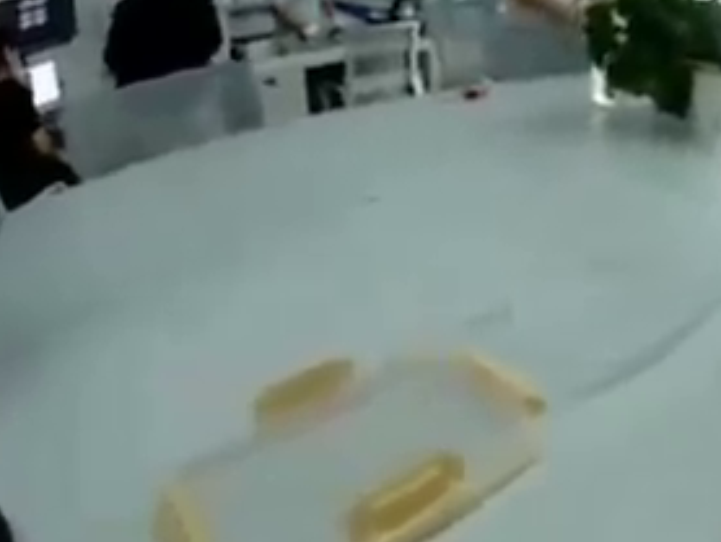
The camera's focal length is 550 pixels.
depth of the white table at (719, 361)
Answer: roughly 28.5 cm
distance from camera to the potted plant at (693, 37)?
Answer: roughly 65.9 cm
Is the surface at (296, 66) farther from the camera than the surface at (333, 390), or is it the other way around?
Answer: the surface at (296, 66)
